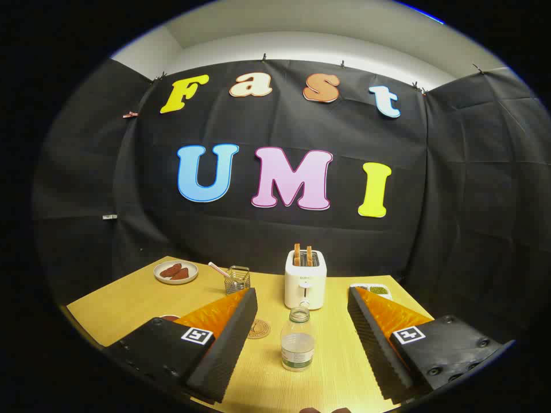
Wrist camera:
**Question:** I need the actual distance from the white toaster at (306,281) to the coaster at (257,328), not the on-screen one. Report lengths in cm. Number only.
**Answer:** 20.7

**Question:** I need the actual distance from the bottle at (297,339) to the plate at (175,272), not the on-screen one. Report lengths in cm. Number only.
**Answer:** 64.1

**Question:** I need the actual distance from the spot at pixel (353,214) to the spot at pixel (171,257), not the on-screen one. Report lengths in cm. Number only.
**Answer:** 95.1

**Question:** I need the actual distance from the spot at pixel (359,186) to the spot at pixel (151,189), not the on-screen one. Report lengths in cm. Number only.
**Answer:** 108.3

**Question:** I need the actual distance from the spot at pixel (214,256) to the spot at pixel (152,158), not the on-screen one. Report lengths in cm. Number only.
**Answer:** 71.7

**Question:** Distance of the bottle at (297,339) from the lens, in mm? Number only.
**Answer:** 212

